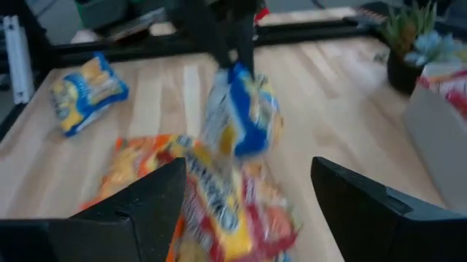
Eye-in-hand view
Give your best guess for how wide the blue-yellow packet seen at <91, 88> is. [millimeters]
107 mm.
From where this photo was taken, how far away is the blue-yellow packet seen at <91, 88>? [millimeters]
373 mm.
